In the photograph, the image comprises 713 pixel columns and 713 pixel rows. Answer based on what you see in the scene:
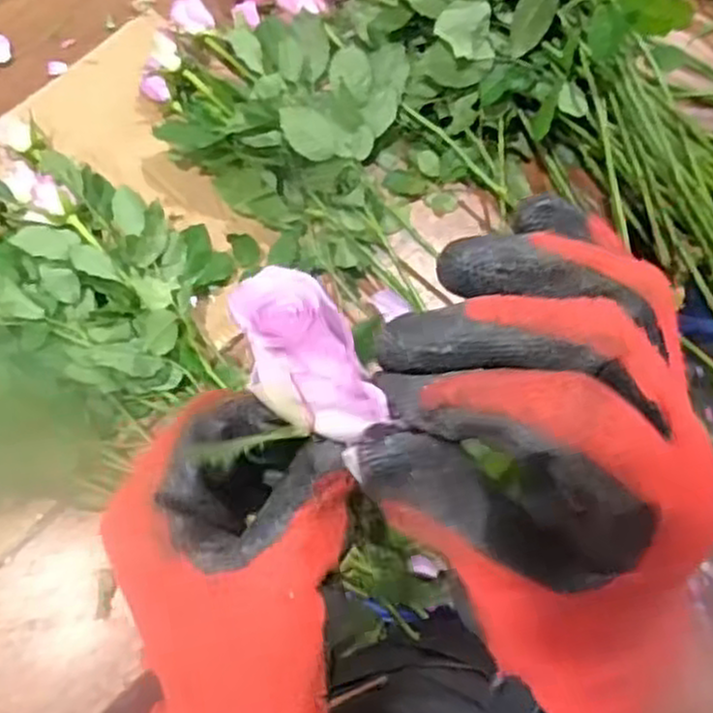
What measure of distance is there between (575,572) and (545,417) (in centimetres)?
5.0

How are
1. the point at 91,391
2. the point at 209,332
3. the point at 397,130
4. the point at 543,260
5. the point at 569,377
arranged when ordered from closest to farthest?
1. the point at 569,377
2. the point at 543,260
3. the point at 91,391
4. the point at 209,332
5. the point at 397,130

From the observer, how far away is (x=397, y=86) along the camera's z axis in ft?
2.387

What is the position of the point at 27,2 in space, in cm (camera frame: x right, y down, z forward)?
(-33.1, -35.5, 77.0)

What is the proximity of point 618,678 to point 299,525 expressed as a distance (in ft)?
0.350

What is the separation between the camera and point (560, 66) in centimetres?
71.6

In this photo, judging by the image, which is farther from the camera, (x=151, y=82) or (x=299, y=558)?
(x=151, y=82)

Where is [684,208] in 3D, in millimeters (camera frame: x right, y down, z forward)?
(284, -128, 699)

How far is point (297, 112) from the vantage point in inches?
25.75

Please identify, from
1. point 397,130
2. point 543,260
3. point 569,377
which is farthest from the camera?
point 397,130

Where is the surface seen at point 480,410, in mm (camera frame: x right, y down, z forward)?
(29, 13, 183)

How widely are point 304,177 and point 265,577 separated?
0.506m

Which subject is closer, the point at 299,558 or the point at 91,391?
the point at 299,558

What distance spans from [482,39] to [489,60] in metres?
0.019

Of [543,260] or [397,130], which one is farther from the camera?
[397,130]

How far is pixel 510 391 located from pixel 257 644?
0.338 feet

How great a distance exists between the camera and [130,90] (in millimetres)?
743

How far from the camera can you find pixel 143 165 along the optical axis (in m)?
0.713

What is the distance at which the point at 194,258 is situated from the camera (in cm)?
67.5

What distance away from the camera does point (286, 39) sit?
2.341 feet

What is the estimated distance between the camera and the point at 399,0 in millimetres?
714

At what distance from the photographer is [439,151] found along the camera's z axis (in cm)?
74.1

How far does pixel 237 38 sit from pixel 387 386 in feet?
2.006
